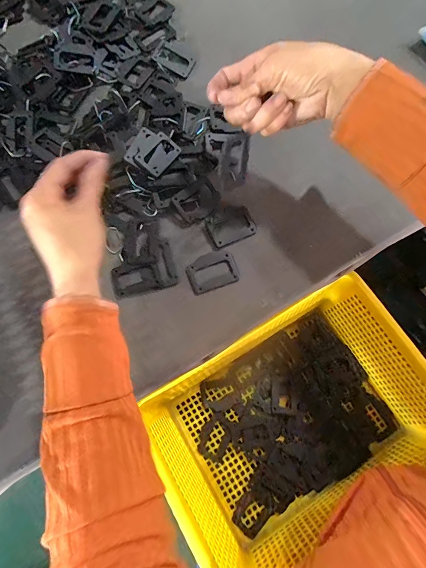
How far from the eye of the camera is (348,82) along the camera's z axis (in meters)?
0.266

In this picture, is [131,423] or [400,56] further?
[400,56]

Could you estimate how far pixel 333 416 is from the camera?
0.463 meters

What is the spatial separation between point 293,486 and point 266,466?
3.8 centimetres

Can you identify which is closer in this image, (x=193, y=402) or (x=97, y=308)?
(x=97, y=308)

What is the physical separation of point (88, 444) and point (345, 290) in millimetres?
326

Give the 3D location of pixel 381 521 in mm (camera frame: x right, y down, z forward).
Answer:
(114, 160, 243)

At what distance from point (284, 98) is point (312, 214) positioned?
0.135 metres

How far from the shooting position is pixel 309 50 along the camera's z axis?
270 millimetres

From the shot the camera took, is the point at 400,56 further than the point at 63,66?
Yes

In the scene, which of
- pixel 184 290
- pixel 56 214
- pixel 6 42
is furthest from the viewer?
pixel 6 42

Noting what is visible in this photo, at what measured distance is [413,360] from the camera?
38.8cm

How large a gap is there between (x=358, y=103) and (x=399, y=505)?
0.300 meters

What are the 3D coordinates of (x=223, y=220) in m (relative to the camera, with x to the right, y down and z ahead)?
(0.011, -0.071, 0.366)

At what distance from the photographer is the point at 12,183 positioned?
1.237 feet

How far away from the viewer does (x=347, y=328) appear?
0.462 meters

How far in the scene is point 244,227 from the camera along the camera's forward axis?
370mm

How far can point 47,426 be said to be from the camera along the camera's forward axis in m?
0.248

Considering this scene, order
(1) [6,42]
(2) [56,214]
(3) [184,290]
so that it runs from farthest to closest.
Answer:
1. (1) [6,42]
2. (3) [184,290]
3. (2) [56,214]

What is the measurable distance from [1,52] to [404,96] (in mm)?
478

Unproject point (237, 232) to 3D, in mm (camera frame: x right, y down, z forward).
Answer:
(26, -58, 369)

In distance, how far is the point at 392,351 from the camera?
409mm

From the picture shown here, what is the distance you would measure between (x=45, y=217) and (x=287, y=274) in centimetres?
24.3
